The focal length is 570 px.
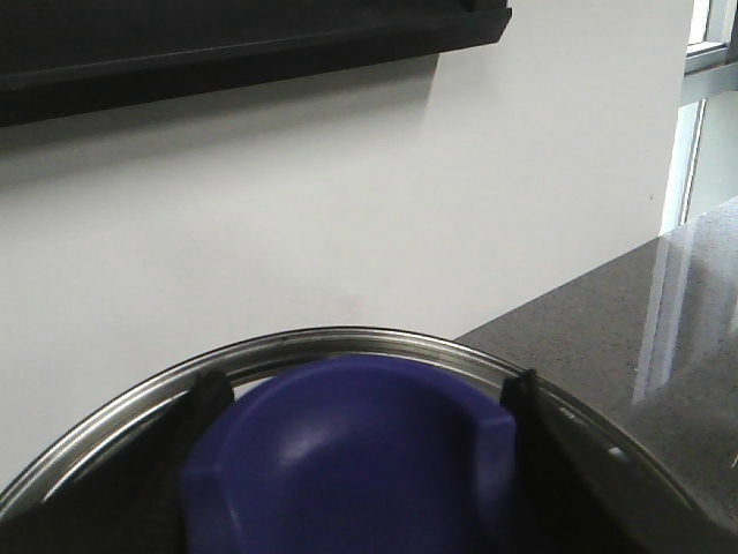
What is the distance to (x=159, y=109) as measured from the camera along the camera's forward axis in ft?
1.185

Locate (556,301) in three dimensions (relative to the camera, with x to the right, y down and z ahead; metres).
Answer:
(0.223, 0.057, 0.680)

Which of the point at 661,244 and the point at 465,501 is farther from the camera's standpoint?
the point at 661,244

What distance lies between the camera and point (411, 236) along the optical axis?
1.745 ft

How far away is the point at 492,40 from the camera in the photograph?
425 millimetres

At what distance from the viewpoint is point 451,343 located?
0.603 feet

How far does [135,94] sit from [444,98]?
286 mm

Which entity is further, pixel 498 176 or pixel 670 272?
pixel 670 272

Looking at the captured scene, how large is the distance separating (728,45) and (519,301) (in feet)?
3.958

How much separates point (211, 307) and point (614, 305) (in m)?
0.465

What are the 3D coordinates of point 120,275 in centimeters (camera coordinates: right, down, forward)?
(-16.6, 1.4, 38.2)

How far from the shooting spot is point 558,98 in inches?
23.36

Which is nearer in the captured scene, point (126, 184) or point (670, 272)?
point (126, 184)

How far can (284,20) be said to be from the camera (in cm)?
32.9

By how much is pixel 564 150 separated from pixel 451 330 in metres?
0.234

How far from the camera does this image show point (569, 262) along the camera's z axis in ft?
2.325

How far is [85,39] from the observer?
0.281 metres
